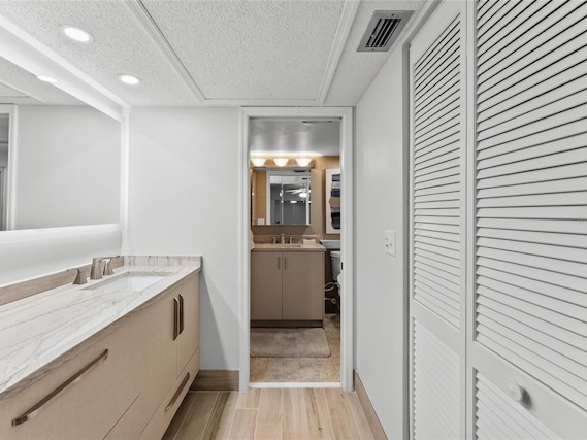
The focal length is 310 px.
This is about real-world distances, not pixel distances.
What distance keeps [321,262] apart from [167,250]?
1.85 metres

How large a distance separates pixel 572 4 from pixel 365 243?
156cm

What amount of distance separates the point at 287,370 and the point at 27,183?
2211 mm

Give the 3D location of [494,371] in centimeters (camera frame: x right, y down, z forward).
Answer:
(55, 41, 86)

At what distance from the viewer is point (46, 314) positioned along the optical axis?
1.23 m

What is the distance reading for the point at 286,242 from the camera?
432cm

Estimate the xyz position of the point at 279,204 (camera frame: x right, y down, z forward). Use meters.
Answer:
(-0.21, -0.22, 4.30)

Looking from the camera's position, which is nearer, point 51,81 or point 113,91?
point 51,81

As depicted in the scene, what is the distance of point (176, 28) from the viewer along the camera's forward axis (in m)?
1.33

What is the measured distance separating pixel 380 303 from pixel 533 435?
3.43 ft

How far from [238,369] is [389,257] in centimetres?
147

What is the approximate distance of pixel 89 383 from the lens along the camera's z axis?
1014 mm

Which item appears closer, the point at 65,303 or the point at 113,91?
the point at 65,303

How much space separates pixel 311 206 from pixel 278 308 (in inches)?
58.6

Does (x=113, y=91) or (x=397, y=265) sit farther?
(x=113, y=91)

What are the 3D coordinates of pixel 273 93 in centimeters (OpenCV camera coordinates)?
(-13, -85, 207)

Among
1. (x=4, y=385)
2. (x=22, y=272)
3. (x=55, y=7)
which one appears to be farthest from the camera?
(x=22, y=272)

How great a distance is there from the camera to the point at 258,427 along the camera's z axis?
1.90 metres

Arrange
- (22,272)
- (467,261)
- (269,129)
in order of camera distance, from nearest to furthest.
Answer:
(467,261), (22,272), (269,129)

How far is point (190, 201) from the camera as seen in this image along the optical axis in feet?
7.56

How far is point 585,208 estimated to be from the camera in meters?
0.62

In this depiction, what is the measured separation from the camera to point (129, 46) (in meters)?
1.47

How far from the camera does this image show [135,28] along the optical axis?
1.33 metres
